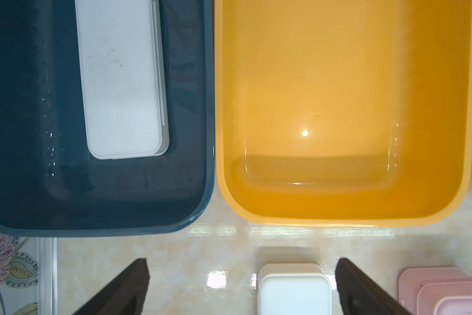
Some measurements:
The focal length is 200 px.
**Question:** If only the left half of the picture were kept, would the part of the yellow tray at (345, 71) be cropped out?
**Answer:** yes

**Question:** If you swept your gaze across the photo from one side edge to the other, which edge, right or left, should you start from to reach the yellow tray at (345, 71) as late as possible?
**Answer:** left

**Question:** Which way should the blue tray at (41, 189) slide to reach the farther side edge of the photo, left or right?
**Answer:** right

